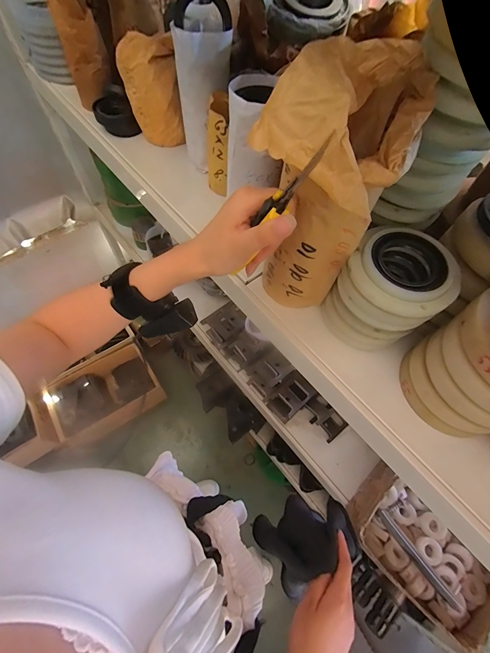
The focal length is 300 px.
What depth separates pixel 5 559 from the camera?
14.1cm

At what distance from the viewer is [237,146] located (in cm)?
34.7

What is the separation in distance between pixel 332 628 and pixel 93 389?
1149 millimetres

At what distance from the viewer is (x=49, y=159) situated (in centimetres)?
96.4

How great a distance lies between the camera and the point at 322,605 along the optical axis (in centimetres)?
33.7

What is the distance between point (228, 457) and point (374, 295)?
114.5 cm

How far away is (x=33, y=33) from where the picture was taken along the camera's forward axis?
518 millimetres

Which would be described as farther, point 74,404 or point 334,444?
point 74,404

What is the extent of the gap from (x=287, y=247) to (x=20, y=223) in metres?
1.081

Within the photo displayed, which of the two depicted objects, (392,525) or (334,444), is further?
(334,444)

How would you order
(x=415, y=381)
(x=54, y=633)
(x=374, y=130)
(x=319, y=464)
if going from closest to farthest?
(x=54, y=633) < (x=374, y=130) < (x=415, y=381) < (x=319, y=464)

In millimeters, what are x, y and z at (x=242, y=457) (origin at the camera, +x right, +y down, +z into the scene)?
(-12, 550, 1260)

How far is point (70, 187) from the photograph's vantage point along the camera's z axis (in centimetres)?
103.8

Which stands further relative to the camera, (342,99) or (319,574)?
(319,574)

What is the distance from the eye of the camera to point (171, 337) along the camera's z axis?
1.117 metres

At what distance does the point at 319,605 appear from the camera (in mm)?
338

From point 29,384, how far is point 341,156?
33.0cm

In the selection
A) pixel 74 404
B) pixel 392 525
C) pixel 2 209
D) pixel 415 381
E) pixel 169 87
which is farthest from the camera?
pixel 74 404

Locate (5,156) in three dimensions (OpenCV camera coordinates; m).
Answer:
(-0.704, -0.500, 0.881)

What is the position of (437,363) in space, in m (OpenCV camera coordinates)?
(0.188, 0.036, 0.293)

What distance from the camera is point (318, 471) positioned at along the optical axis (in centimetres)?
63.2

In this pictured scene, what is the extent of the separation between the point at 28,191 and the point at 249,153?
95.5cm

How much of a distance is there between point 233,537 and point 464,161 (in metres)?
0.500
